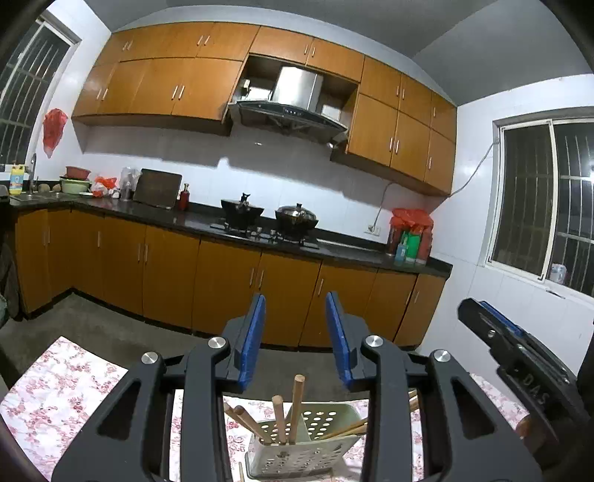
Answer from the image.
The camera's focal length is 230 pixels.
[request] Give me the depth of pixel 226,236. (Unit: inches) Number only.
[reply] 52.0
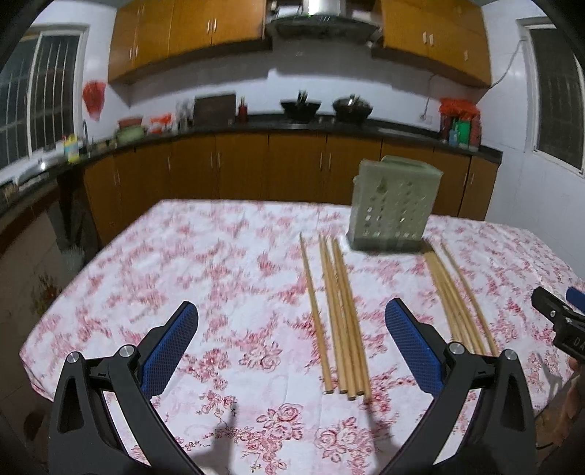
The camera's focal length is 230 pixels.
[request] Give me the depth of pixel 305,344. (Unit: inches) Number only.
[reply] 8.2
